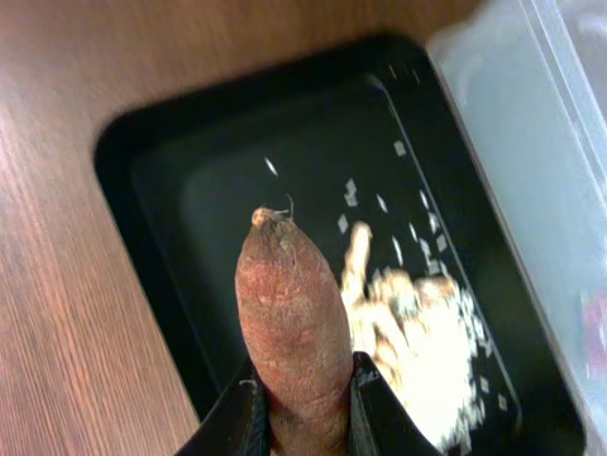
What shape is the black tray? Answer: Rectangular with rounded corners
Give me the depth of the spot near column 294, row 323. Report lengths in inches. Answer: Maybe 2.8 in.
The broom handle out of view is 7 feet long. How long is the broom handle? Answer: The broom handle is 7 feet long.
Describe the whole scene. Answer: A reddish-brown root vegetable that looks like a sweet potato is held in a dark gripper above a black tray. The tray has pale, beige pieces on it and sits on a brown wooden surface. Part of a translucent plastic container is visible on the right.
Which is the more distant of pixel column 4, row 422 and pixel column 514, row 399? Answer: That's pixel column 514, row 399.
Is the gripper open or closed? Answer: Closed around an object
How distant is the beige food scraps near column 420, row 336 from the flat black tray near column 211, row 190? Report lengths in inches. Answer: Best guess: 6.0 in.
